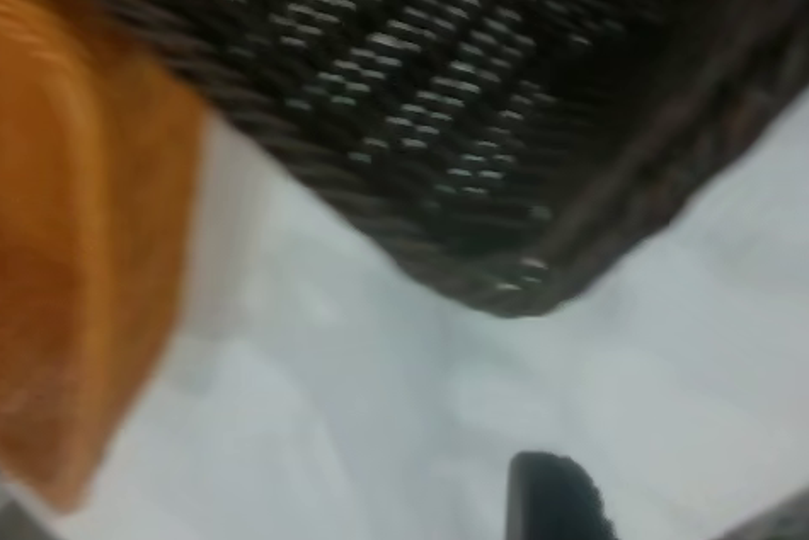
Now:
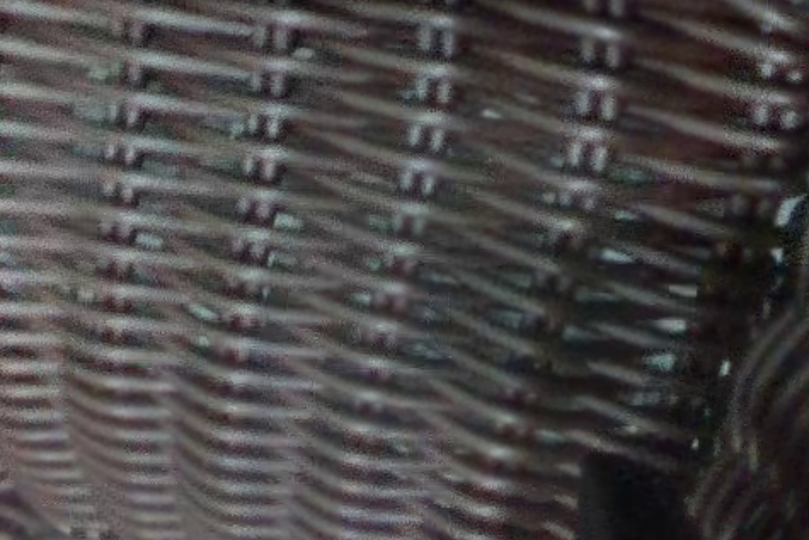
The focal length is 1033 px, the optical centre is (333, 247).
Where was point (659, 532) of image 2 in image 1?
on the gripper
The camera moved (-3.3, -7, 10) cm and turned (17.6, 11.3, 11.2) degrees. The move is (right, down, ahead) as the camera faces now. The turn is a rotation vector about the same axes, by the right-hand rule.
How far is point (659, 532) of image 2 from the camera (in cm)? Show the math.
In image 1: it moves with the camera, so can't triangulate
Estimated depth ≈ 10.3 cm
